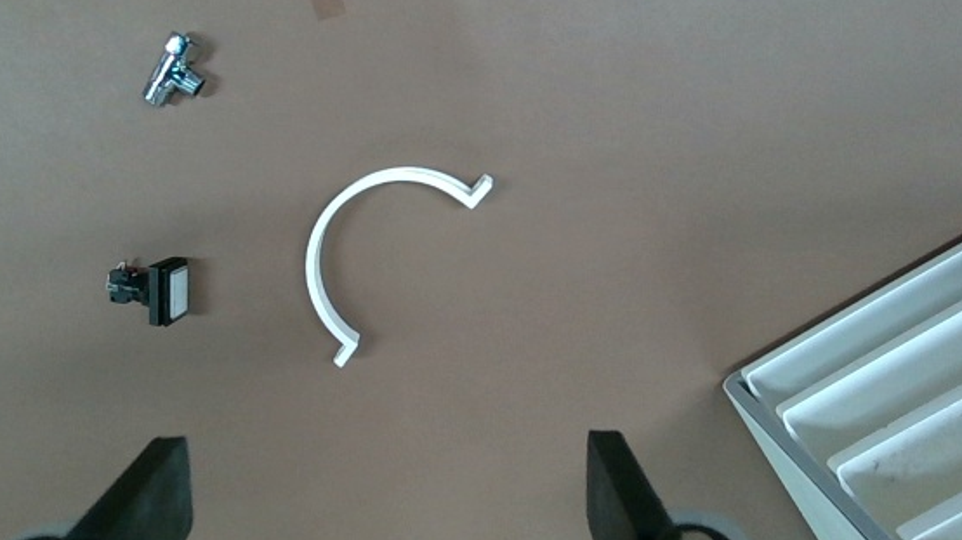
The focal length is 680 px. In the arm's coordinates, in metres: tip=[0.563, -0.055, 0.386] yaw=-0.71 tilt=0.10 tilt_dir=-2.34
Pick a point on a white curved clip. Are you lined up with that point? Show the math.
White curved clip: pixel (469, 195)
Spot straight below the gripper: (424, 184)
Gap right in the image ≈ 0.036 m
Gap up in the image ≈ -0.008 m
Image right, in the arm's axes = (cos(yaw), sin(yaw)) = (cos(-0.71), sin(-0.71)) = (0.758, -0.652)
Image up, in the arm's axes = (-sin(yaw), cos(yaw)) = (0.652, 0.758)
Move = gap right * image right + gap up * image up = 0.036 * (0.758, -0.652) + (-0.008) * (0.652, 0.758) = (0.022, -0.030) m
Target = tip + move = (0.563, -0.055) + (0.022, -0.030) = (0.585, -0.085) m
Distance to move = sqrt(0.022^2 + (-0.030)^2) = 0.037 m
Lined up (within 0.02 m)? 0.037 >= 0.02, so no
